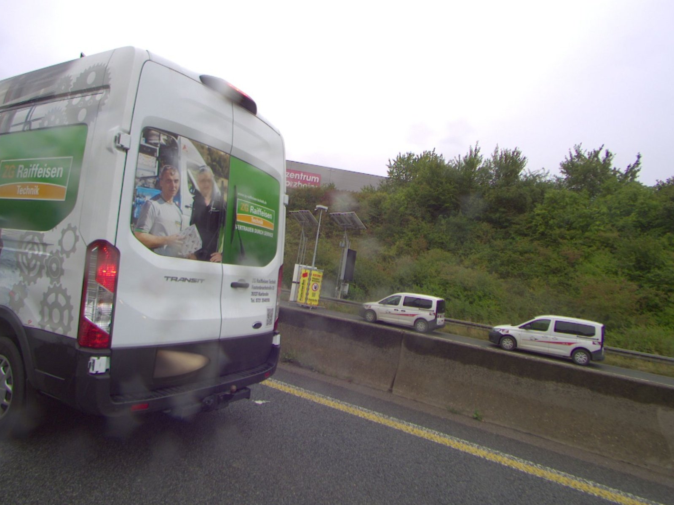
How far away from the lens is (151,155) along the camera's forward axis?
2529 mm

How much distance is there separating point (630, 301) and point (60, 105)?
86.5ft

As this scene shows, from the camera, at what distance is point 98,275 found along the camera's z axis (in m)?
2.33

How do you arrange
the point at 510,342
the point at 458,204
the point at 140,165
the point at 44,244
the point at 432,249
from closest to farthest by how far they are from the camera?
the point at 140,165 → the point at 44,244 → the point at 510,342 → the point at 432,249 → the point at 458,204

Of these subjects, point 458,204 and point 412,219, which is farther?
point 458,204

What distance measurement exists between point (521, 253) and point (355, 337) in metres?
28.6

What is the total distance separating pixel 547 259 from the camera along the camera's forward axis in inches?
1158

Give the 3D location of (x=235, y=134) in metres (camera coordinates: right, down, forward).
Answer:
(-0.77, -0.86, 3.12)

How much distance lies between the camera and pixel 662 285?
23.6 metres

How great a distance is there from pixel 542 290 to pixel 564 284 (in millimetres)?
2418

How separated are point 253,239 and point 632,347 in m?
23.1

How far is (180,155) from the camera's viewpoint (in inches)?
104

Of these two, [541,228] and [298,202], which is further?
[541,228]

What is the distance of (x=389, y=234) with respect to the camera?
37.3m

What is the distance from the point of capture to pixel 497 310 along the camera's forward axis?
25215 mm

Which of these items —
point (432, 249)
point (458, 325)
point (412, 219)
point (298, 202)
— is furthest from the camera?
point (412, 219)

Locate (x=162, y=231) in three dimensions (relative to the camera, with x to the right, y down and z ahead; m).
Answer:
(-1.11, -0.13, 2.58)

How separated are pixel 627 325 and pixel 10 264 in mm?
26011

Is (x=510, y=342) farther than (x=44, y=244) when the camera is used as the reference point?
Yes

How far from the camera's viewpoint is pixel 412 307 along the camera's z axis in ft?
69.0

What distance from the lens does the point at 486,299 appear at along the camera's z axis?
87.1 ft

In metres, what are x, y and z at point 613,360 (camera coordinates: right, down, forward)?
(12.43, 4.70, 19.40)

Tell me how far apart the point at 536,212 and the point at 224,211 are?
32805mm
